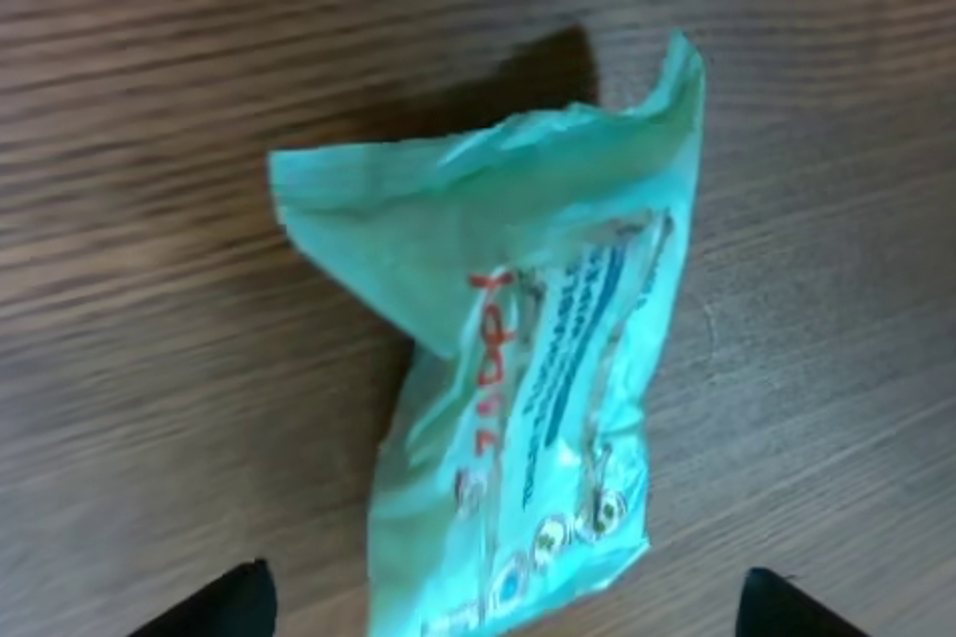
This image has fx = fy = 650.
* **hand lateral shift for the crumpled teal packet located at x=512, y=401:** Right by 0.1 centimeters
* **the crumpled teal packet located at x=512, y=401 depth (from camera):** 10.3 centimeters
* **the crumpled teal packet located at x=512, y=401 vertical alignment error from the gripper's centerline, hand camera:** Up by 2.2 centimeters
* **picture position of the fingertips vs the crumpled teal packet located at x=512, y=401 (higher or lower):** Lower
